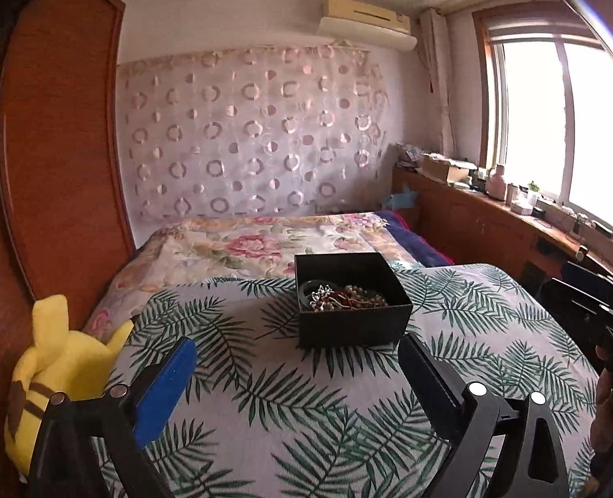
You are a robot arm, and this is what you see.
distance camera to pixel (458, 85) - 1.556 metres
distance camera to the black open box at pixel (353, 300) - 0.310 metres
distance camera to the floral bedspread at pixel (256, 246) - 1.182 metres
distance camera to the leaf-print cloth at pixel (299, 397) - 0.212 metres
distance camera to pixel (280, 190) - 2.110 metres
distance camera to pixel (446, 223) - 1.618 metres
